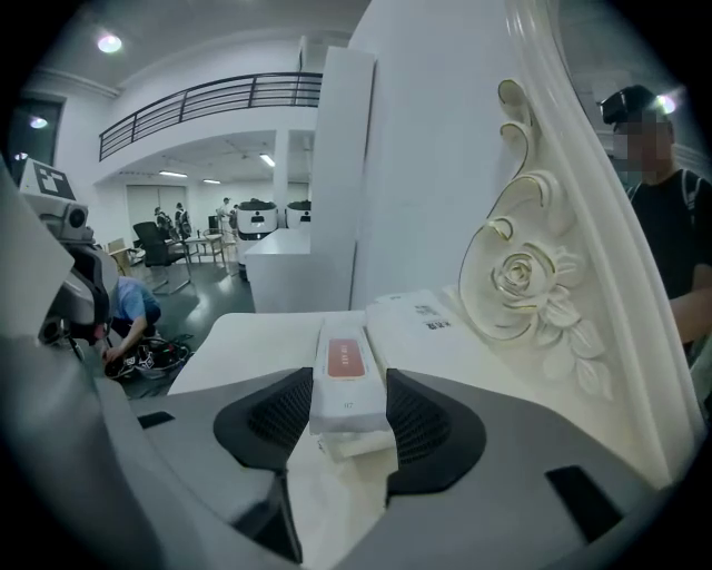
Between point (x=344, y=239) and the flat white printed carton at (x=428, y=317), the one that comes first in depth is the flat white printed carton at (x=428, y=317).
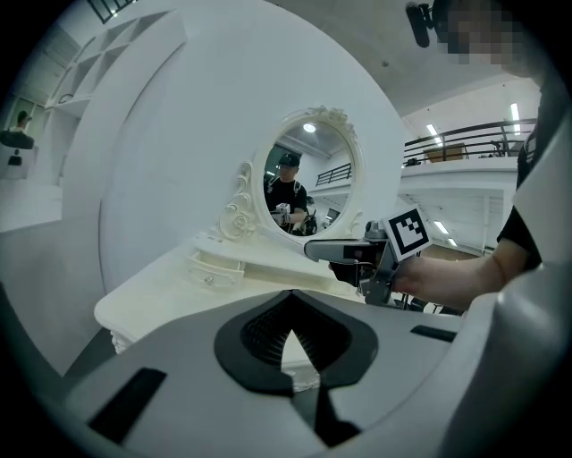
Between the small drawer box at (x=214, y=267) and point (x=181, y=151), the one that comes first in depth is the small drawer box at (x=214, y=267).
